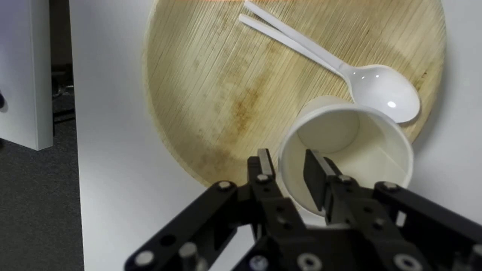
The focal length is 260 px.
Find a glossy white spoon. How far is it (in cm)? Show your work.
Location: (356, 77)
Opposite edges: (239, 16), (420, 109)
Span in pixels = sqrt((420 - 239)**2 + (109 - 16)**2) = 203 px
True span ~ 16.6 cm
Distance = focal length * true span / span in pixels = 260 * 16.6 / 203 = 21.3 cm
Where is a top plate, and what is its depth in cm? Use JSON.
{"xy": [211, 94], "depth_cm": 26.2}
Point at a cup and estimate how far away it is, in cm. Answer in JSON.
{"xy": [371, 158], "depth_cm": 21.1}
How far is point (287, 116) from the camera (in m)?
0.254
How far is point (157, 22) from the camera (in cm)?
22.8
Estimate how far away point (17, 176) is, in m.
1.597
